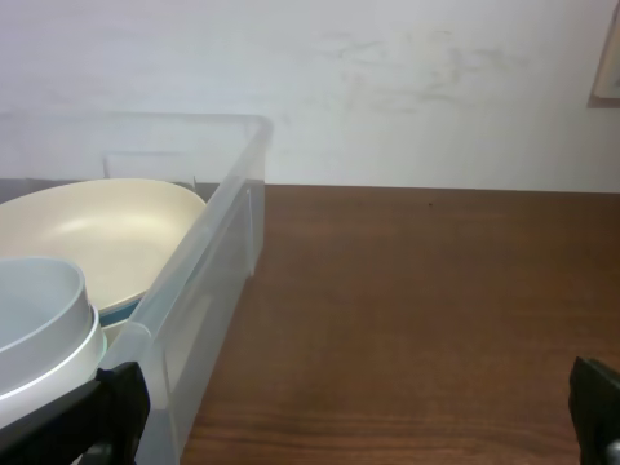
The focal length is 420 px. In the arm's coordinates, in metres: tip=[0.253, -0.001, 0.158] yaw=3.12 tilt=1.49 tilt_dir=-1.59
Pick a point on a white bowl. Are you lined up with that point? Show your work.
White bowl: pixel (22, 295)
Going straight down, the gripper lands: below the image
Gap right in the image ≈ -0.165 m
Gap up in the image ≈ 0.102 m
Image right, in the arm's axes = (cos(yaw), sin(yaw)) = (cos(3.12), sin(3.12)) = (-1.000, 0.022)
Image up, in the arm's axes = (-sin(yaw), cos(yaw)) = (-0.022, -1.000)
Move = gap right * image right + gap up * image up = -0.165 * (-1.000, 0.022) + 0.102 * (-0.022, -1.000) = (0.163, -0.106) m
New position = tip + move = (0.253, -0.001) + (0.163, -0.106) = (0.416, -0.107) m
Length of the move = sqrt(0.163^2 + (-0.106)^2) = 0.194 m
Lined up (within 0.02 m)? 0.194 >= 0.02, so no
